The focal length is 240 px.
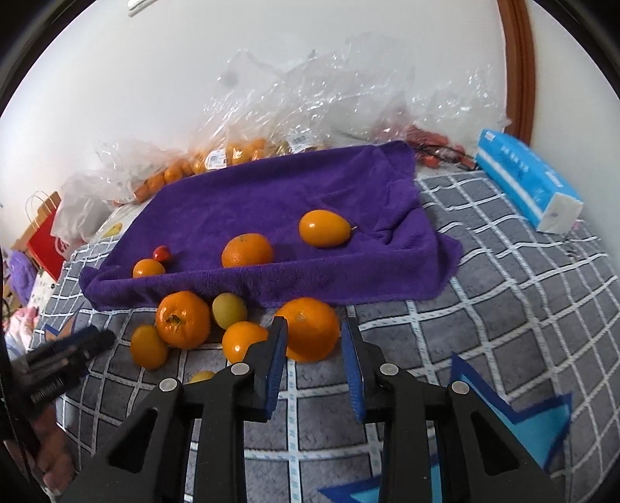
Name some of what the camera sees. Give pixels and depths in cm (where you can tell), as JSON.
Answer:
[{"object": "yellow-green fruit", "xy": [229, 310], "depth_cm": 15.3}, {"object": "oval orange fruit", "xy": [324, 228], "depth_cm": 18.8}, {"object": "tiny red fruit", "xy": [162, 254], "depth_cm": 20.7}, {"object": "blue tissue pack", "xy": [527, 182]}, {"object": "red paper bag", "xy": [47, 236]}, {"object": "purple towel", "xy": [271, 194], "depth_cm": 28.4}]

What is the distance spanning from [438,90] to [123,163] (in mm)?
611

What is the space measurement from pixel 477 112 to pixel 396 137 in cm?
19.2

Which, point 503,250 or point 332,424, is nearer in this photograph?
point 332,424

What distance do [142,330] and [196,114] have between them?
1.512 feet

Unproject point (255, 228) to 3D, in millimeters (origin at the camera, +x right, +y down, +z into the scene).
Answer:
(-60, -36, 239)

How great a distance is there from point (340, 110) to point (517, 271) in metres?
0.300

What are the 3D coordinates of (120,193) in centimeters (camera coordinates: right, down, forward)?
(-40.1, -14.5, 35.6)

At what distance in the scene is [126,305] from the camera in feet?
0.588

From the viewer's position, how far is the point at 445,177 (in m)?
0.258

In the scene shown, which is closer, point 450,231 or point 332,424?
point 332,424

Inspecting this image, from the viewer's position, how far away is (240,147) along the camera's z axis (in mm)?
364

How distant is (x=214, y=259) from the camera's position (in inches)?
8.46

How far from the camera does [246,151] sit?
36.2cm

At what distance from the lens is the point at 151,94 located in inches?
13.33

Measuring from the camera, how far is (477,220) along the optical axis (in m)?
0.203

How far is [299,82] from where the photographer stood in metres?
0.314

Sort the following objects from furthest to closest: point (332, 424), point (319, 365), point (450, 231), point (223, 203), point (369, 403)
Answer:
point (223, 203), point (450, 231), point (319, 365), point (332, 424), point (369, 403)
